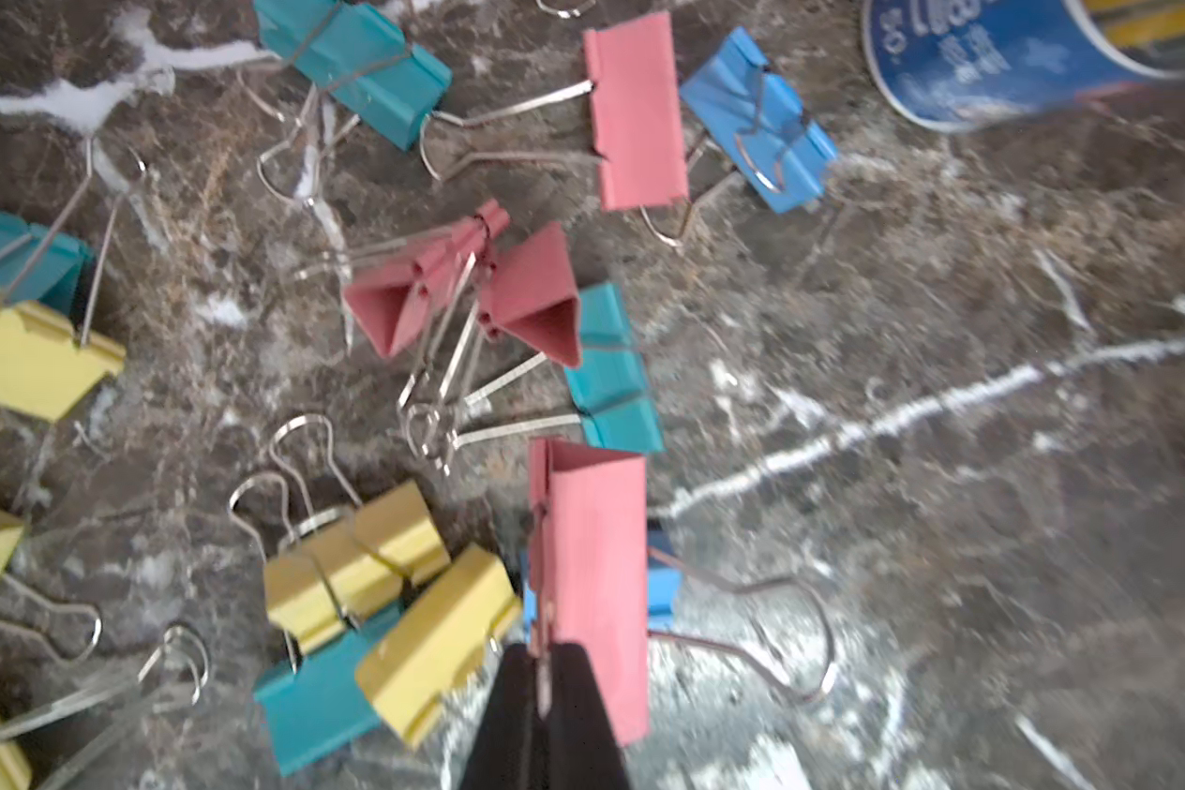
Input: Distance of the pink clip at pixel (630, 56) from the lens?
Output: 7.4 inches
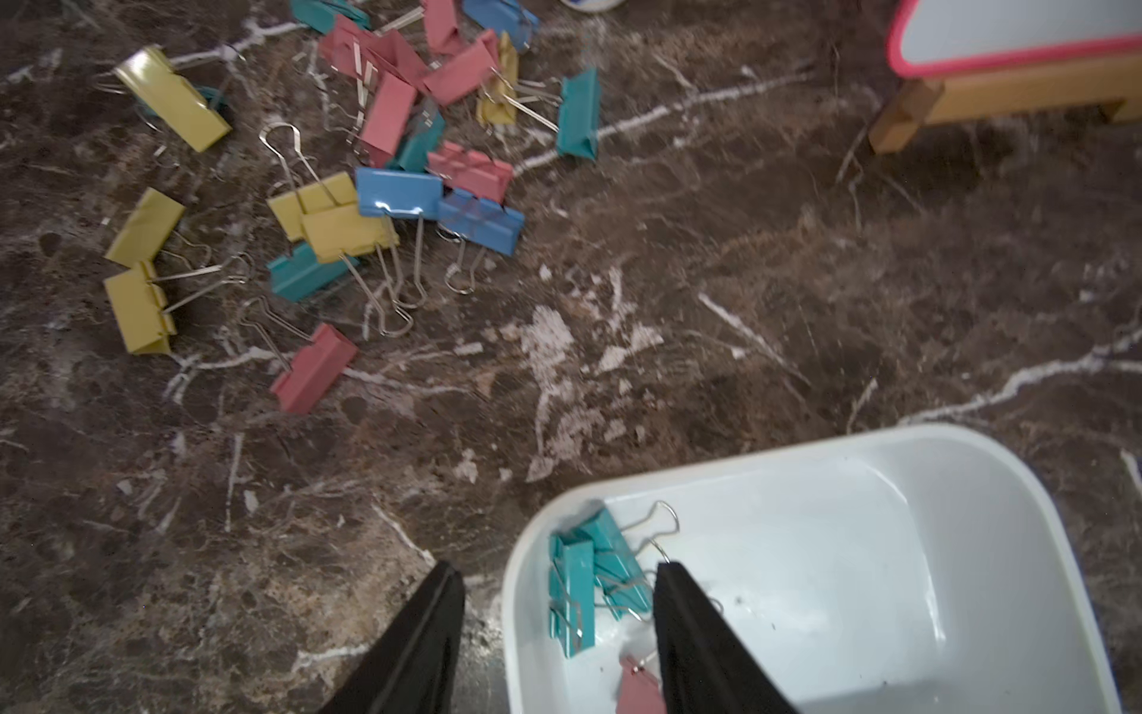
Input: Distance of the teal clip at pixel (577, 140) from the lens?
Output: 10.5 inches
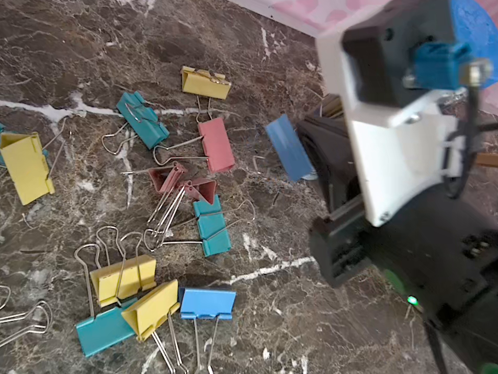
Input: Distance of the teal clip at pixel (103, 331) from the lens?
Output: 10.9 inches
